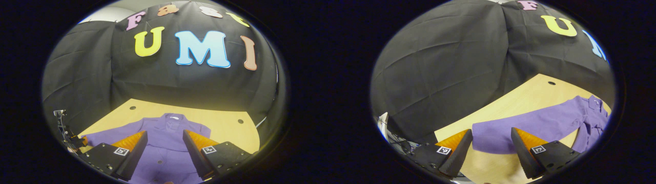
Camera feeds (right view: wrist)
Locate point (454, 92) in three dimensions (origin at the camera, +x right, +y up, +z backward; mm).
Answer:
(-353, 10, -720)

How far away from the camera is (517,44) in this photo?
0.823 meters

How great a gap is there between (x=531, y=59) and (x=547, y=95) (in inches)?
28.30

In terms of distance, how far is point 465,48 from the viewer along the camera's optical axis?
0.623 metres

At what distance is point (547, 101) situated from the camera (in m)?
0.258

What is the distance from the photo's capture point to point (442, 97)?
659mm

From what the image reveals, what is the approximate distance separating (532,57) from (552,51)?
0.266 meters

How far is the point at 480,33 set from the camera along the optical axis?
63.5 cm

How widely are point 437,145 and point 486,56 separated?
0.915m

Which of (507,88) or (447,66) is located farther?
(507,88)

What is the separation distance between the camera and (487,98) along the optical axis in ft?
3.335

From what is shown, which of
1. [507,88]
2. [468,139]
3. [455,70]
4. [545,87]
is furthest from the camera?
[507,88]

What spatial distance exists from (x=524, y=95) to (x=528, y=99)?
3.2cm

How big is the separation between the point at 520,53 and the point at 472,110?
996 millimetres

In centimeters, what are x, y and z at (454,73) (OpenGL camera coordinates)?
(-33.2, 20.3, -66.2)

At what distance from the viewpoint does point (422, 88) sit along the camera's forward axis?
19.96 inches

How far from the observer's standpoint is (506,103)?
0.286 metres

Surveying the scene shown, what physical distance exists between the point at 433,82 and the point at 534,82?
73.7 centimetres

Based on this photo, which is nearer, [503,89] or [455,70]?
[455,70]

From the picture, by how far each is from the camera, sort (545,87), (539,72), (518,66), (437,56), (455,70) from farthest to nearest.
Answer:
1. (518,66)
2. (539,72)
3. (455,70)
4. (437,56)
5. (545,87)

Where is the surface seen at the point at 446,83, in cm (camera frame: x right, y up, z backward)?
(-40.2, 10.2, -64.0)

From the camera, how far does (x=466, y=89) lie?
2.609 feet
